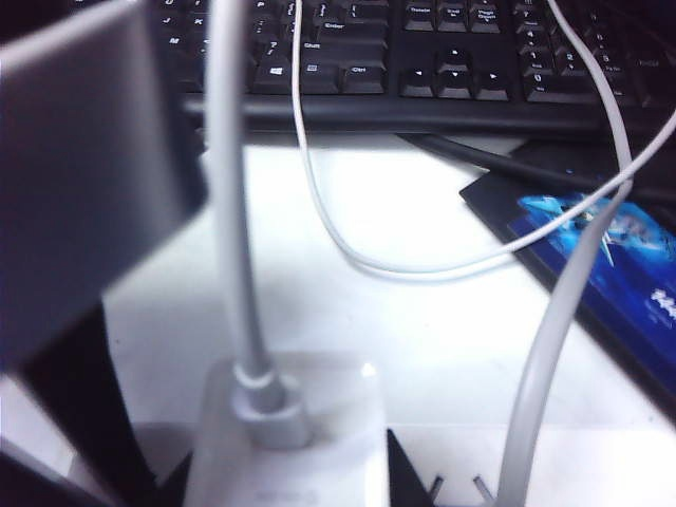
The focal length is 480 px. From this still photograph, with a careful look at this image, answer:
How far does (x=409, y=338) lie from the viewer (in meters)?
0.201

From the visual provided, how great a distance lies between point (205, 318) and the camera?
0.679ft

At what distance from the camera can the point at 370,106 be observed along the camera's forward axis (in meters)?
0.250

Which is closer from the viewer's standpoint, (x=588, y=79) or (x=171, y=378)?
(x=171, y=378)

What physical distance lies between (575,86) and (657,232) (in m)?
0.086

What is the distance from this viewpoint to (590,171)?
0.786ft

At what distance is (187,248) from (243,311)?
0.571ft

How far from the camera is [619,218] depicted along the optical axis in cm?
22.2

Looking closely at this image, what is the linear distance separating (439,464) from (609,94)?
197mm

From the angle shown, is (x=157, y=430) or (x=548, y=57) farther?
(x=548, y=57)

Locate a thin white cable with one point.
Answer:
(235,243)

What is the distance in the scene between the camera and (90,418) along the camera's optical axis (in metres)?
0.113

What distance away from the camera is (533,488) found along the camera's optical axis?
0.167m

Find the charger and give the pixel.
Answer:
(290,445)

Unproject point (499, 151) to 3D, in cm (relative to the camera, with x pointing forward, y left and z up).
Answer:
(25.9, -8.3, 5.4)

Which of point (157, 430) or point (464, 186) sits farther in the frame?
point (464, 186)

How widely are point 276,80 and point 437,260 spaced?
12.7 centimetres

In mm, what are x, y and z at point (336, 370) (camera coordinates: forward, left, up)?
(88, 1, -22)

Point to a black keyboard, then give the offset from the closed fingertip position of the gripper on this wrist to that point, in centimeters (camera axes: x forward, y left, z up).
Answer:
(370, 54), offset (16.8, -2.3, 14.5)

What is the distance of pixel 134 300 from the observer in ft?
0.697
